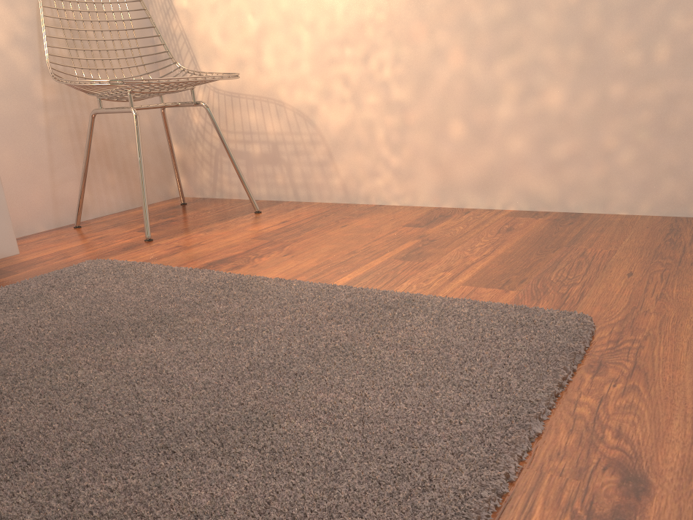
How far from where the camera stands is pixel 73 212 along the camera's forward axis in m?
2.36

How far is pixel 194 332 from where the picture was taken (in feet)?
3.76

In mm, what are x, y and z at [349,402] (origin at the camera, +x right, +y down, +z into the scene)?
(4, 190, 842)

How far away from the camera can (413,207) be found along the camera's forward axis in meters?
2.22

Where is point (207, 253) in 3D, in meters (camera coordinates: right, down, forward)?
(-0.38, -0.02, 1.79)

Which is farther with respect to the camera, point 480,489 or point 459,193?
point 459,193

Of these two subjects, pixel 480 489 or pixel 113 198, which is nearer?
pixel 480 489

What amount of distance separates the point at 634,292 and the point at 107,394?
970 millimetres

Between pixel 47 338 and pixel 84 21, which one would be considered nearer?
pixel 47 338

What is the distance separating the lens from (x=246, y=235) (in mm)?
1967

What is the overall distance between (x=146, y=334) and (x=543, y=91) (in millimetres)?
1368

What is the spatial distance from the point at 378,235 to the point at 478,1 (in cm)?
75

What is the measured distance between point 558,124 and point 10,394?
1607 mm

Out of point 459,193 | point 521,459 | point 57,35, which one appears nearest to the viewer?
point 521,459

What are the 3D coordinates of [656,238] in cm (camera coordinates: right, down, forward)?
(78, -5, 162)

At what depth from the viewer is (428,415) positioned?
0.80 metres

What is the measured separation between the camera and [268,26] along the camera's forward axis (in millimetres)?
2351

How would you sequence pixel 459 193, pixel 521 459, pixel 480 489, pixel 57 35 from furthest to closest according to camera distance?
pixel 57 35 > pixel 459 193 > pixel 521 459 > pixel 480 489

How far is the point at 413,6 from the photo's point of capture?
2.07 metres

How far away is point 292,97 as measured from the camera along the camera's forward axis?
7.79 feet

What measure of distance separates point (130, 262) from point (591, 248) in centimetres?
116

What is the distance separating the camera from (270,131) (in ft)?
8.08

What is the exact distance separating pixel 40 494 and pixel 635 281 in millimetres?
1132
